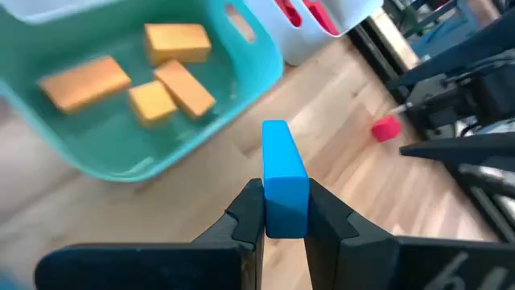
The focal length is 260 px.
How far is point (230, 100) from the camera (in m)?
0.303
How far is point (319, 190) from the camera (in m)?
0.093
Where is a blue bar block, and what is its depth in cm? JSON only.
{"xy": [283, 179], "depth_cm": 8.6}
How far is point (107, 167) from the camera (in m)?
0.227
